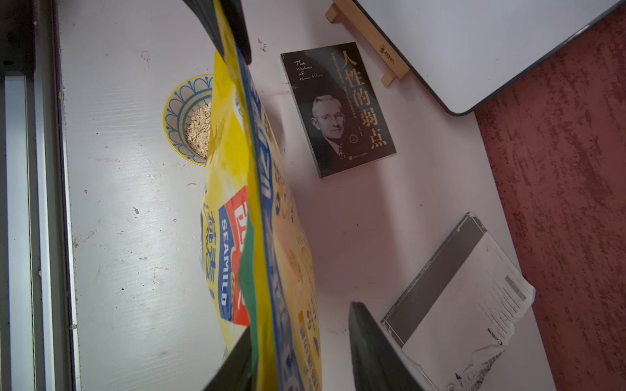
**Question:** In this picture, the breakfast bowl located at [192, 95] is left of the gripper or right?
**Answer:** left

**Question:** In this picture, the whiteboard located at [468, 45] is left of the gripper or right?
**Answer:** right

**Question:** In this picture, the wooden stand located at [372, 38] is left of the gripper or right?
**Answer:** right

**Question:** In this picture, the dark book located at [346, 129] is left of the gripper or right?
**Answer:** right

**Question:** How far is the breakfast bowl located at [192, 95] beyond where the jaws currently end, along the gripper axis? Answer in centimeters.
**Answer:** 25.3

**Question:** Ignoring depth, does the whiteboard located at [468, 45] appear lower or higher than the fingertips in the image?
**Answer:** higher

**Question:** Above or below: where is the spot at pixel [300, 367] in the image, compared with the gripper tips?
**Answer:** below

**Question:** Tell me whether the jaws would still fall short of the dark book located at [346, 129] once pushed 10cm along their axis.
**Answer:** yes

